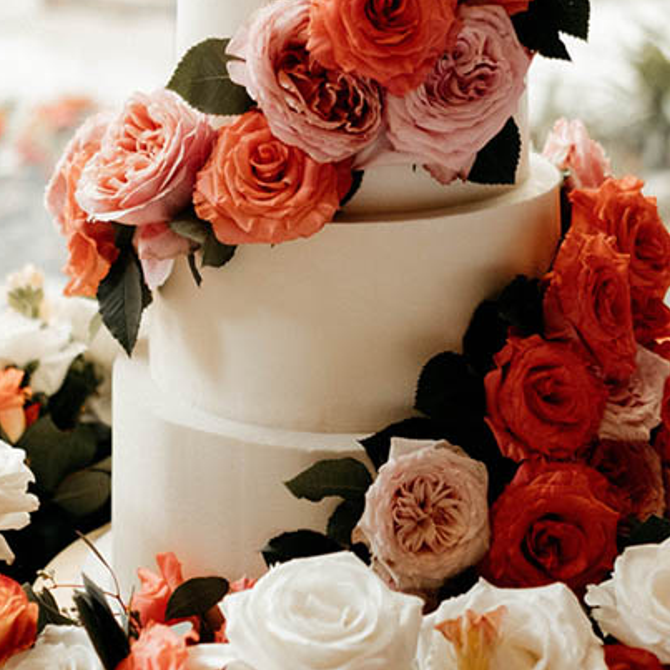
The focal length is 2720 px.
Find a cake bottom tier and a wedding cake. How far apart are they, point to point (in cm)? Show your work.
Cake bottom tier: at (201, 481), depth ≈ 148.1 cm
Wedding cake: at (356, 14), depth ≈ 137.4 cm
Offset across the image ≈ 26.3 cm
Depth offset = 148.1 − 137.4 = 10.7 cm
Distance = √(offset across the image² + depth offset²) = √(26.3² + 10.7²) = 28.4 cm
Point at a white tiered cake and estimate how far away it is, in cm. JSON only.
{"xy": [391, 240], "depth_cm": 145.2}
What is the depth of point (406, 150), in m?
1.424
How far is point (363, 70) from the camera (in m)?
1.382
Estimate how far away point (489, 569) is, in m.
1.427
